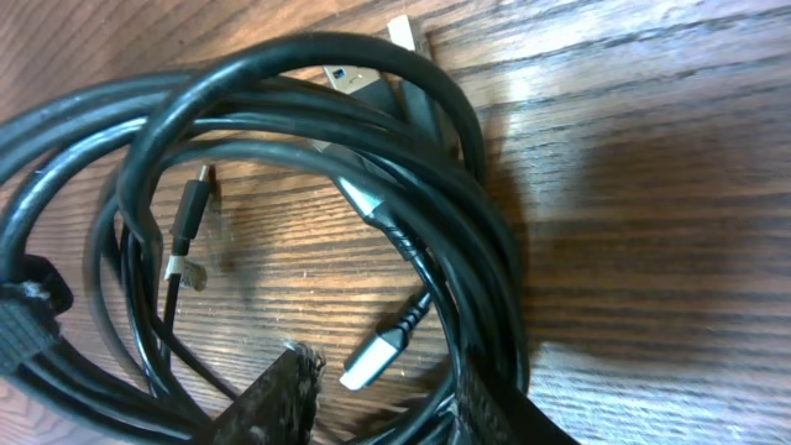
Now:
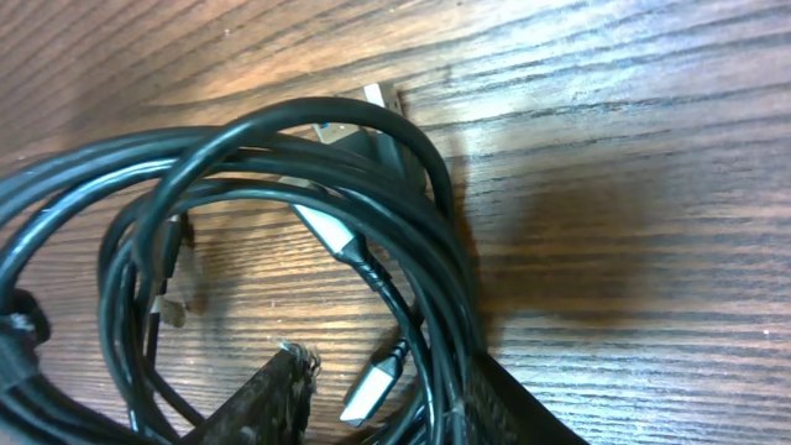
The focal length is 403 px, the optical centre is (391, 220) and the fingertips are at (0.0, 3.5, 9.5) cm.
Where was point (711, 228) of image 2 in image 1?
out of view
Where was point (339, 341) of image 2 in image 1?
[373, 315]
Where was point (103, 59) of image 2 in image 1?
[129, 18]
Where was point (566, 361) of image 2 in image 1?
[640, 348]
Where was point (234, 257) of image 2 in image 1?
[264, 224]
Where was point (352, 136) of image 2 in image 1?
[373, 85]
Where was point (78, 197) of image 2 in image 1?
[71, 156]
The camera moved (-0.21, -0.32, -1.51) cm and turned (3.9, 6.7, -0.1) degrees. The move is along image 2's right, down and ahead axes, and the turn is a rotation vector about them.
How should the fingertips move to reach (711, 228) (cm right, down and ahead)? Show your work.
Match in image 1: out of view, so can't triangulate
Depth by eye ≈ 9.4 cm
Right of the camera = (x − centre x) × depth / focal length = (711 − 391) × 9.4 / 403 = 7.5 cm
Down from the camera = (y − centre y) × depth / focal length = (228 − 220) × 9.4 / 403 = 0.2 cm
From the fingertips = (right, down, depth) − fingertips = (7.5, 0.2, 9.4) − (0.0, 3.5, 9.5) = (7.5, -3.3, -0.1) cm
Between the fingers? no
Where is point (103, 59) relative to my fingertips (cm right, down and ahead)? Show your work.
Match in image 1: (129, 18)
Lens distortion: small
Without the rotation = (129, 18) rotated by (-3.9, -6.7, 0.1) degrees = (67, 35)
Disparity in x = 67 − 103 = -36 px
Pixels from centre = 67 − 391 = -324 px
Depth = (focal length × move right − pixels from centre × move ahead) / disparity = (403 × (-0.21) − (-324) × (-1.51)) / (-36) = (-84.63 − 489.24) / (-36) = -573.87 / (-36) = 15.9 cm
Right of the camera ≈ -11.6 cm
Down from the camera ≈ -6.4 cm
From the fingertips = (right, down, depth) − fingertips = (-11.6, -6.4, 15.9) − (0.0, 3.5, 9.5) = (-11.6, -9.9, 6.4) cm
Between the fingers? no
